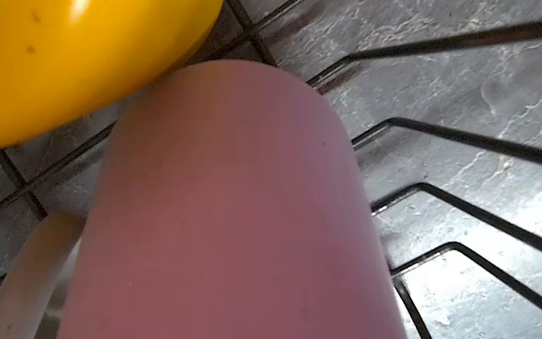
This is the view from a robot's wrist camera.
Compute the depth of the spot at pixel x=106, y=15 in camera coordinates. Report lengths in millimetres. Format: JSON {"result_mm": 60}
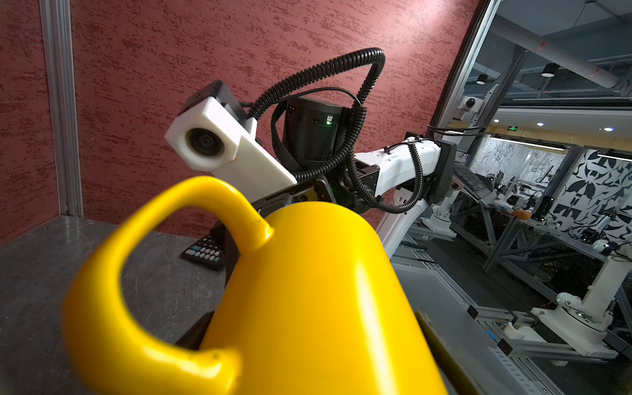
Compute the depth of the spot at pixel x=52, y=96 in camera coordinates. Report lengths in millimetres. Format: JSON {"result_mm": 531}
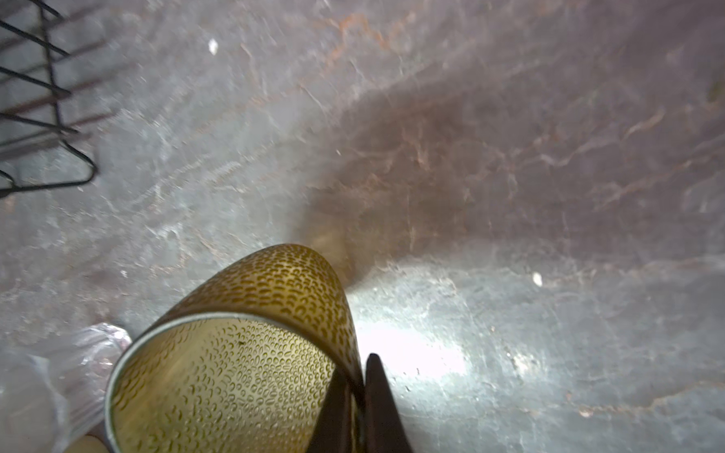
Compute the depth of the spot at pixel x=158, y=108 in camera coordinates. Report lengths in millimetres. Format: JSON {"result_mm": 195}
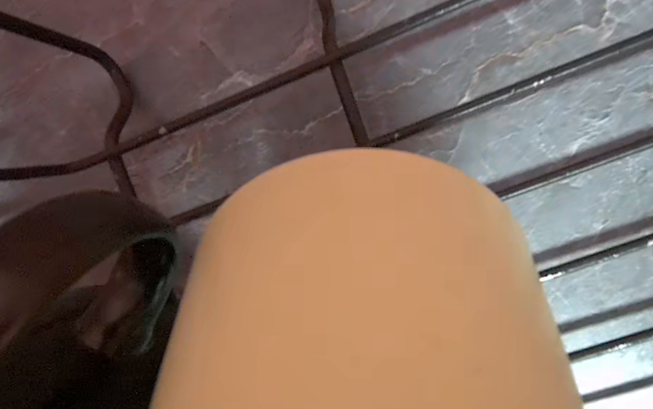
Compute the depth of the spot at pixel x=224, y=151 in camera coordinates. Report lengths in millimetres. Format: JSON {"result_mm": 172}
